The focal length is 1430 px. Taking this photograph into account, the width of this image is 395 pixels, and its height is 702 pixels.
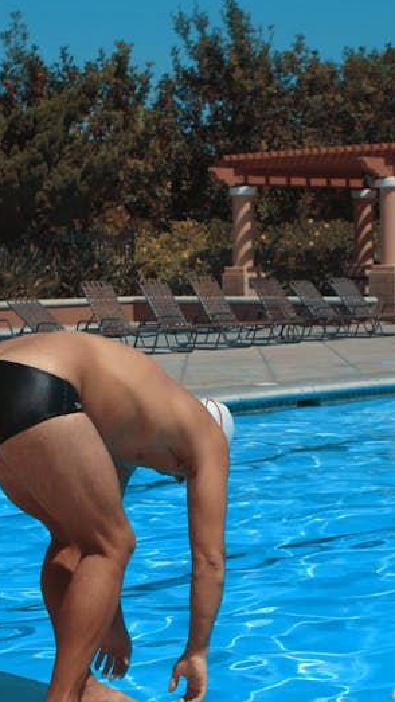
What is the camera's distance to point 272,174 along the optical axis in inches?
1154

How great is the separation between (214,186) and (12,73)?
18.6ft

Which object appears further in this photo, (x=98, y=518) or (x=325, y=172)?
(x=325, y=172)

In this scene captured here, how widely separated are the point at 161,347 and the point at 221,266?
10789 mm

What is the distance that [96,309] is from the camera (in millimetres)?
20225

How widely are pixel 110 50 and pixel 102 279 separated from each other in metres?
8.52

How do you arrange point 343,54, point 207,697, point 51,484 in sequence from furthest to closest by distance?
1. point 343,54
2. point 207,697
3. point 51,484

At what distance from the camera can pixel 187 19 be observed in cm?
3751

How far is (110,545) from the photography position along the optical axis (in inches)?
142

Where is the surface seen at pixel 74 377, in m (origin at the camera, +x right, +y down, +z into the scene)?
(-0.31, 0.07, 3.58)

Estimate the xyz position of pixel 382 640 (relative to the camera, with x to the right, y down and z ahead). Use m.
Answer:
(0.84, 1.31, 6.44)

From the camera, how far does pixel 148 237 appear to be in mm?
31637

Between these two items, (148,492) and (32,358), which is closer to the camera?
(32,358)

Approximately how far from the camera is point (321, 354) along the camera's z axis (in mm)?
18390

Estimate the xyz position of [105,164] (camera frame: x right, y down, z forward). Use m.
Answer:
(-1.86, -3.76, 29.03)

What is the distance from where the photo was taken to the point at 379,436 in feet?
40.2

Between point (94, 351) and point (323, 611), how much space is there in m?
3.67

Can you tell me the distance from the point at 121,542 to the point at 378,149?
75.8ft

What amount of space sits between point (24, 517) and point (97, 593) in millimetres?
5786

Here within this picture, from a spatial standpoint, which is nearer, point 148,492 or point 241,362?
point 148,492

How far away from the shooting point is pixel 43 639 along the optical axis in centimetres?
657

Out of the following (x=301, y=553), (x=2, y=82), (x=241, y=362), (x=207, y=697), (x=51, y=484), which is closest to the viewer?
(x=51, y=484)

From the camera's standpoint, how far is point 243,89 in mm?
36577
